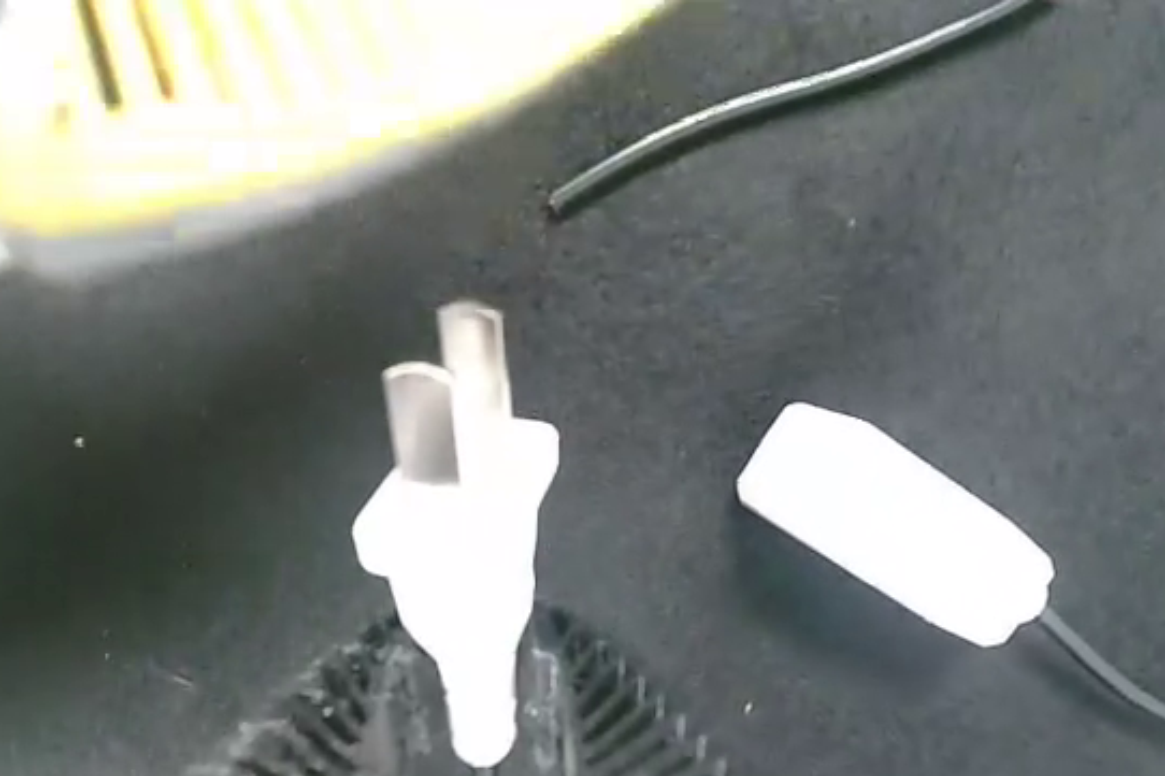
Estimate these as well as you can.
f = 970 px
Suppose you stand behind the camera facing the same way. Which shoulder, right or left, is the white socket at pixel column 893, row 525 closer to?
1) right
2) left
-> 1
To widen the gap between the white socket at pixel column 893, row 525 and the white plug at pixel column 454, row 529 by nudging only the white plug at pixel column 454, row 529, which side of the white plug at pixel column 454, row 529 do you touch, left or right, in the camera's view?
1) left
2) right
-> 2
